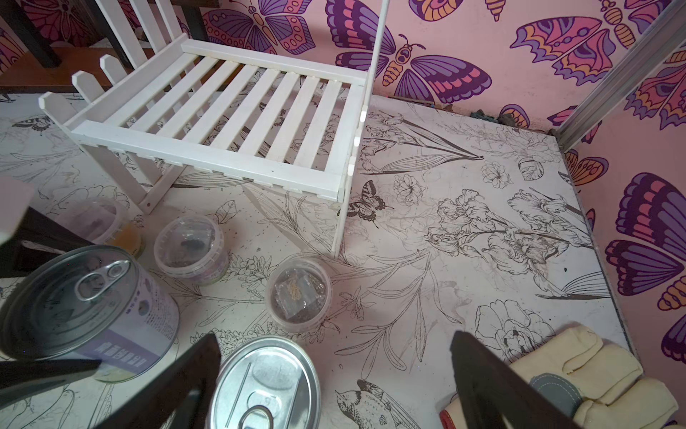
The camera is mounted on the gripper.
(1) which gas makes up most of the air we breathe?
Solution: nitrogen
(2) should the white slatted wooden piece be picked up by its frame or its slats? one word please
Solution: frame
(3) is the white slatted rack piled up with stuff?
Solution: no, there's nothing sitting on its slats.
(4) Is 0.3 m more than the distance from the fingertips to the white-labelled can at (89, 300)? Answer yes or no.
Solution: yes
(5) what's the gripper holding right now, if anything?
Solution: nothing
